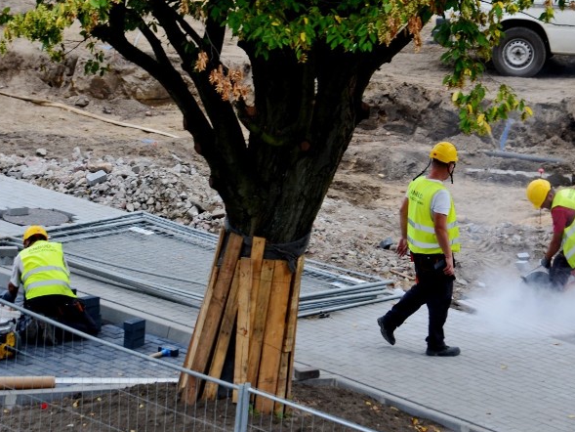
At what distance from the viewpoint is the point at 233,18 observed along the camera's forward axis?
13.4 m

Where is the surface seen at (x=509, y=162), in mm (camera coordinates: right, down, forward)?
(3747, -900, 36858)

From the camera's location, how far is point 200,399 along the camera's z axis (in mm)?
15319

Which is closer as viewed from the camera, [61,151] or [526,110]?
[526,110]

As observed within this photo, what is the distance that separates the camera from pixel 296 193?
50.3 feet

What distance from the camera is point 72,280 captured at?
23.0m

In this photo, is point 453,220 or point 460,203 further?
point 460,203

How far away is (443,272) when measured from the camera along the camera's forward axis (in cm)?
1879

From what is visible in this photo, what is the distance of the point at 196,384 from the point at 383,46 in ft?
9.00

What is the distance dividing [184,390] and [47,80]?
105 feet

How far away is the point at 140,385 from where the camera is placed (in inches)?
629

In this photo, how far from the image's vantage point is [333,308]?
22.0m

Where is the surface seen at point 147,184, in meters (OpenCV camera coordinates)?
(-1.97, -0.45, 30.82)

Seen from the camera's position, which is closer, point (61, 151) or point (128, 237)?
point (128, 237)

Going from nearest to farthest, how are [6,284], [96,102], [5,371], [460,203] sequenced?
[5,371], [6,284], [460,203], [96,102]

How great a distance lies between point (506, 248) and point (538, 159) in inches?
330

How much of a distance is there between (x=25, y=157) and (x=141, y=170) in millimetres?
3365

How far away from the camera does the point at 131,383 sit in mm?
16300

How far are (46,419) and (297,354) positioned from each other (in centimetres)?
451

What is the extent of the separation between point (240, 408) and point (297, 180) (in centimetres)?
428

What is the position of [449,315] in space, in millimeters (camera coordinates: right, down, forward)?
(1686, 1031, 22688)

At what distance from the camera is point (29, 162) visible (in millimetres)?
33788

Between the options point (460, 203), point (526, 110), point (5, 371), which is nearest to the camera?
point (526, 110)
